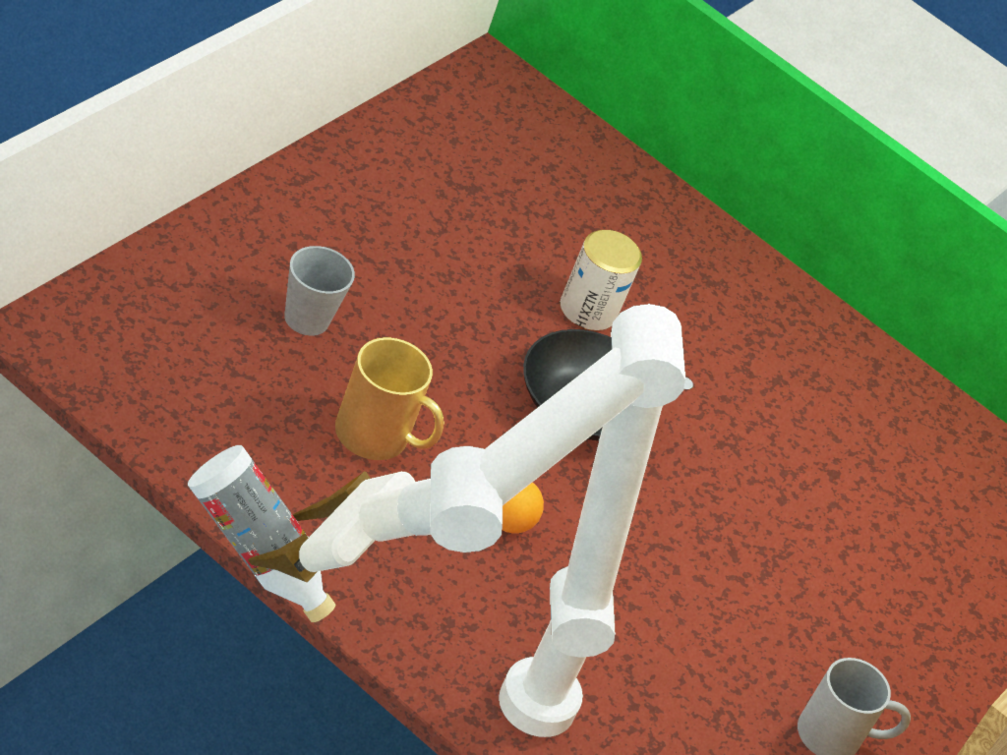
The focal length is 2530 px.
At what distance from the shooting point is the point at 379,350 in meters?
2.871

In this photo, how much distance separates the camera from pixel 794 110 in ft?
10.548

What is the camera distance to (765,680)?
282.1cm

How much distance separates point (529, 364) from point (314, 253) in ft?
0.943

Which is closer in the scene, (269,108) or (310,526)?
(310,526)

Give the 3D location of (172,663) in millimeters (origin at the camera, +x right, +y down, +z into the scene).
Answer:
(-486, 419, 3713)

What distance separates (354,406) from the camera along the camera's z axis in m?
2.846

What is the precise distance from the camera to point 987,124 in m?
4.398

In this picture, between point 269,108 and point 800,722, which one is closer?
point 800,722

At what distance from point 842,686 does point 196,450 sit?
762 mm

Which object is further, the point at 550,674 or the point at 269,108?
the point at 269,108

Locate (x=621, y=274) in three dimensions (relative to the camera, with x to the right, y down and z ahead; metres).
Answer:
(0.143, -0.124, 3.061)

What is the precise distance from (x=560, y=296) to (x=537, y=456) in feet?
2.999

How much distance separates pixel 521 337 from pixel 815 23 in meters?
1.581

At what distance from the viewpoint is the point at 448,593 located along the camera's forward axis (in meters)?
2.781

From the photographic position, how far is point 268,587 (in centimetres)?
249.6

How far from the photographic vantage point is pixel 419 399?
283.6 centimetres
